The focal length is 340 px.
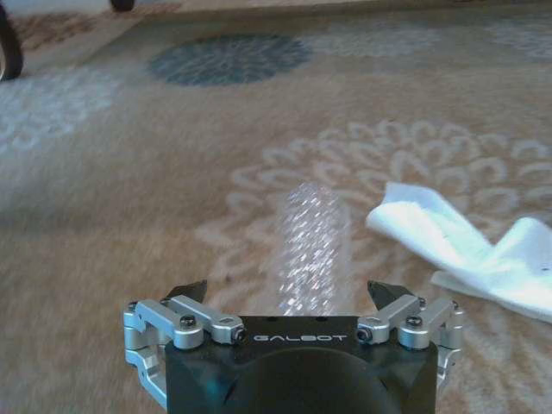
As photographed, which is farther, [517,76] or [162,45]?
[162,45]

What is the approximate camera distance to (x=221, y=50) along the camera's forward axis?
2.655ft

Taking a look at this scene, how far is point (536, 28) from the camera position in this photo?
2.593 ft

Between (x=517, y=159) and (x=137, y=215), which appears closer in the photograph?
(x=137, y=215)

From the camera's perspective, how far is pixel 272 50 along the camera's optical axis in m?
0.784

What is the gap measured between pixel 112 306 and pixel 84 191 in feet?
0.621

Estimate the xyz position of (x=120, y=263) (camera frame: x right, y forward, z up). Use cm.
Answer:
(-14.1, 31.4, -5.0)

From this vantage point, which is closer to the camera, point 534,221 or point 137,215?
point 534,221

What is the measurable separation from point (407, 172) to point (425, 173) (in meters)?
0.020

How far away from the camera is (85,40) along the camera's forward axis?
37.83 inches

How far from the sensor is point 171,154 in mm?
457

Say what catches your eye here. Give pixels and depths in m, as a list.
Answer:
- paper [466,251]: 0.272 m

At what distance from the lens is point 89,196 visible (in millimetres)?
398

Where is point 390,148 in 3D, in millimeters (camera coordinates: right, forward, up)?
(153, 435, 79)

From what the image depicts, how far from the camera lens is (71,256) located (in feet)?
1.067

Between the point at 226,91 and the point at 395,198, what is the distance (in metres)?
0.397

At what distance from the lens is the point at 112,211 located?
1.222ft

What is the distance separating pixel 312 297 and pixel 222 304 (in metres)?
0.074
